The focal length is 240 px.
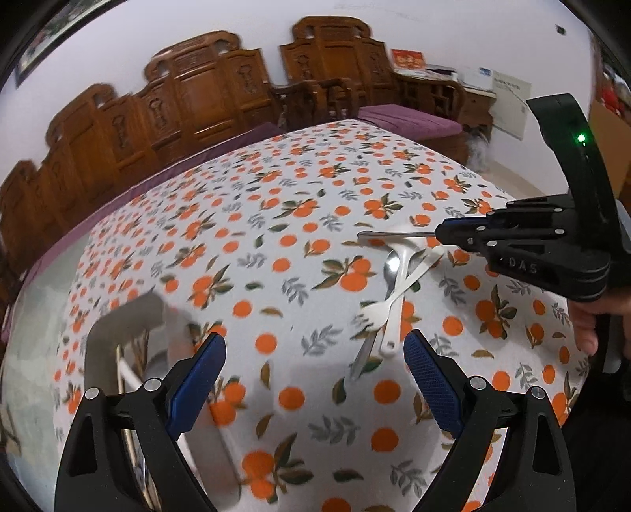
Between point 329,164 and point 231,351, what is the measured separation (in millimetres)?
367

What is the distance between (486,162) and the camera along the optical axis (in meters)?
1.30

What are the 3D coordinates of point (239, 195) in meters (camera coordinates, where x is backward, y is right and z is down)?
(-0.394, -0.131, -0.125)

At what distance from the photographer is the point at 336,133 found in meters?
0.56

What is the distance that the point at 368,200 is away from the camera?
1.107 ft

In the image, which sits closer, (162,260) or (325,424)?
(325,424)

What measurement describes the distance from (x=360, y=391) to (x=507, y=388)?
0.14 m

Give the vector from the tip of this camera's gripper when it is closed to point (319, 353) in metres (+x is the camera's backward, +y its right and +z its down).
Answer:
(-0.070, 0.004, 0.039)

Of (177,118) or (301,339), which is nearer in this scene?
(301,339)

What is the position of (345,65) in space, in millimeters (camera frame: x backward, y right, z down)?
(-1042, 176, -1180)

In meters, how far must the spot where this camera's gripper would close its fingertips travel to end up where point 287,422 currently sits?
0.10

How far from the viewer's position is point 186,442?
0.353ft

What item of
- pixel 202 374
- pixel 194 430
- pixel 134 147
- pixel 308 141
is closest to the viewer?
pixel 202 374

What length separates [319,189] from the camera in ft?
1.22

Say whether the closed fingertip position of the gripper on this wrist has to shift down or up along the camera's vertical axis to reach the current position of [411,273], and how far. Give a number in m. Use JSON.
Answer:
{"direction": "up", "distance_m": 0.029}

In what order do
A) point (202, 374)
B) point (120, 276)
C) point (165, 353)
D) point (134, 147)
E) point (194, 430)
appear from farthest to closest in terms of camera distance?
1. point (134, 147)
2. point (120, 276)
3. point (165, 353)
4. point (194, 430)
5. point (202, 374)

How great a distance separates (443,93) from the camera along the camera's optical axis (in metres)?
0.92

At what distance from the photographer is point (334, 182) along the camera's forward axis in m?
0.38

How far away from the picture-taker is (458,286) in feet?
0.73

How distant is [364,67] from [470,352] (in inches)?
62.22

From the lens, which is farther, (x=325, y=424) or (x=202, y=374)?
(x=325, y=424)

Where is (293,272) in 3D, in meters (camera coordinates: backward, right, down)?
(-0.264, -0.023, 0.005)

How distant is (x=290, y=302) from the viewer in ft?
0.78

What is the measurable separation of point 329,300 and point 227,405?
13.8 centimetres

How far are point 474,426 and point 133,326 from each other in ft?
0.99

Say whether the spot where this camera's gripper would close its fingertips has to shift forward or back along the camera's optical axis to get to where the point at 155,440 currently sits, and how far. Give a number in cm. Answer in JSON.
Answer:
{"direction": "back", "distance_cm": 8.7}

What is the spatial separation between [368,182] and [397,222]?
10.9 cm
